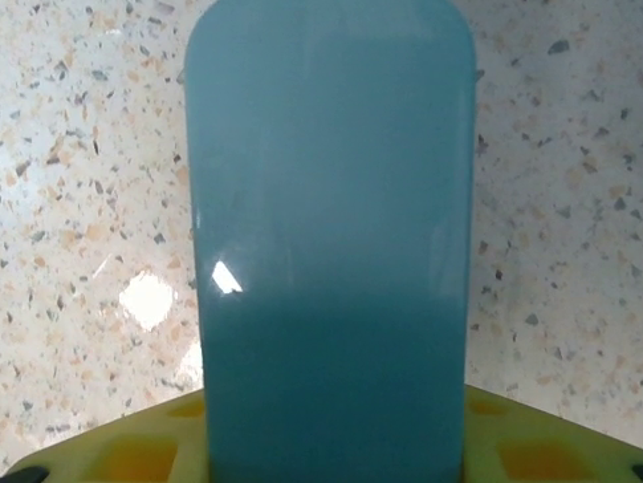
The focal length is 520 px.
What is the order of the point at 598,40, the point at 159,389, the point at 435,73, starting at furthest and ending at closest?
the point at 159,389 → the point at 598,40 → the point at 435,73

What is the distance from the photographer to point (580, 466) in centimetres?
6.8

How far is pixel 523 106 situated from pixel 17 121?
123mm

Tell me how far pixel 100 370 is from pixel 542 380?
0.109 m

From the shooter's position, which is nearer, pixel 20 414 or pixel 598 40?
pixel 598 40

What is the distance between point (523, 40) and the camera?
112mm

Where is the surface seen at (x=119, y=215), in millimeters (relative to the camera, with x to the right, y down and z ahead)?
(-50, -7, 129)

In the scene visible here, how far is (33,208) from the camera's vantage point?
13.2 centimetres

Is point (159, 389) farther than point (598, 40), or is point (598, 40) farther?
point (159, 389)

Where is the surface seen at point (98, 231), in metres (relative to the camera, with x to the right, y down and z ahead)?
(-0.056, -0.003, 0.130)

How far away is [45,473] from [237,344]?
28 mm

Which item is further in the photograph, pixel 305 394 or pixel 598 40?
pixel 598 40

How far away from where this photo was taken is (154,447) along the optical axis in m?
0.073

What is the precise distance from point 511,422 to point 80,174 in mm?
111

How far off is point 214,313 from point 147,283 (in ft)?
0.240

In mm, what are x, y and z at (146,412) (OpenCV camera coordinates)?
(-27, 26, 80)

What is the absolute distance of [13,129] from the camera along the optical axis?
0.427ft

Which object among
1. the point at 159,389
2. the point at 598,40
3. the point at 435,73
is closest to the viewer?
the point at 435,73

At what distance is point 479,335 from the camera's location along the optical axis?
0.398ft

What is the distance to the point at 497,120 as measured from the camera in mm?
115

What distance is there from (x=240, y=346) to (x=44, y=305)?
9.4 cm

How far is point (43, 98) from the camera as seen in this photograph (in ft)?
0.420

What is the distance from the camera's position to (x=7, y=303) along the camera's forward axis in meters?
0.136
